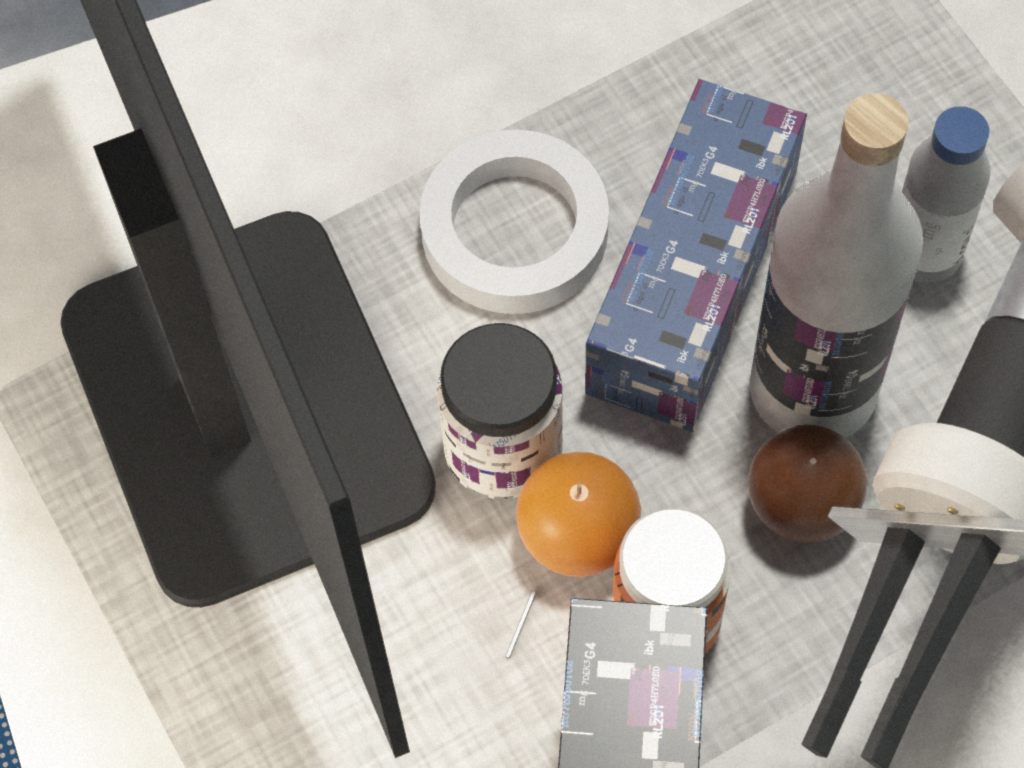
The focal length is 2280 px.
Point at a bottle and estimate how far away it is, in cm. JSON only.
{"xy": [838, 280], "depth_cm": 115.3}
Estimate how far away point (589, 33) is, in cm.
145.2
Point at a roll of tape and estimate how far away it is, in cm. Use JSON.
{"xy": [509, 162], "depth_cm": 139.4}
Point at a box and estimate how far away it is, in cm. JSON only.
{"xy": [694, 255], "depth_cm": 130.3}
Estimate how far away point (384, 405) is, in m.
1.336
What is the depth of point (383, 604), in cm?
129.6
